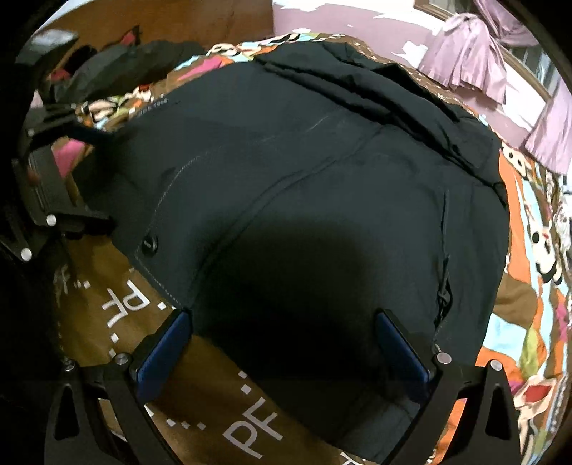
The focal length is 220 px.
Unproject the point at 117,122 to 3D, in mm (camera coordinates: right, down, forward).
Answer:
(-299, -228, 263)

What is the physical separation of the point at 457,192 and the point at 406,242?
0.366 ft

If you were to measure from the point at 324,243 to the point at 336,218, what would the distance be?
0.023 metres

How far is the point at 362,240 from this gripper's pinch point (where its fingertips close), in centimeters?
6.8

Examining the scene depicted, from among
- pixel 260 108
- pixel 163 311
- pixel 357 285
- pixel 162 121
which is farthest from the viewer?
pixel 260 108

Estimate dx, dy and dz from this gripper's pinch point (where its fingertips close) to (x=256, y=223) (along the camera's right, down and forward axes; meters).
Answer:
(-0.017, -0.052, 0.005)

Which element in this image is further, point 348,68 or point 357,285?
point 348,68

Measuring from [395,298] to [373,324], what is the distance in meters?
0.027

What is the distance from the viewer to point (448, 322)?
0.426 ft

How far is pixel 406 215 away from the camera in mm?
160

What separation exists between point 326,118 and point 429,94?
238 millimetres

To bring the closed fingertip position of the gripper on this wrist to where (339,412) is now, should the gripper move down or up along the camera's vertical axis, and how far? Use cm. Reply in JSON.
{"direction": "down", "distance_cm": 5.3}

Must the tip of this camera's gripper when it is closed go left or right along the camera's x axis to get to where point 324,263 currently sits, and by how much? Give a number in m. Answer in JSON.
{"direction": "right", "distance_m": 0.024}

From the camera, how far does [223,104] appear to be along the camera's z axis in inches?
8.23

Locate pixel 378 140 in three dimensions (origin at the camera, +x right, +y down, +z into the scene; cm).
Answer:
(10.5, -11.9, 20.4)

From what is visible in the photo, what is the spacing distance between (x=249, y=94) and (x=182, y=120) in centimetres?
9.5

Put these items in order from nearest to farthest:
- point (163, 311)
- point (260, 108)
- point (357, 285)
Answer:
point (163, 311), point (357, 285), point (260, 108)

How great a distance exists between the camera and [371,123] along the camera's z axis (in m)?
0.234

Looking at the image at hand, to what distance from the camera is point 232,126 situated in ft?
0.633

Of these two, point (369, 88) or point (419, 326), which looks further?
point (369, 88)

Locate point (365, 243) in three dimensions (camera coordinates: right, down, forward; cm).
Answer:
(5.6, -0.3, 14.0)

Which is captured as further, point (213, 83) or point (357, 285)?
point (213, 83)

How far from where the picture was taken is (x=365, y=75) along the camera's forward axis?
219 millimetres

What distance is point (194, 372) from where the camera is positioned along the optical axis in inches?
3.50

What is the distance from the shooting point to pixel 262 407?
0.090 meters

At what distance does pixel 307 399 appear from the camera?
0.311 ft

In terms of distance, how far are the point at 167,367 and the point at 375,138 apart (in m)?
0.268
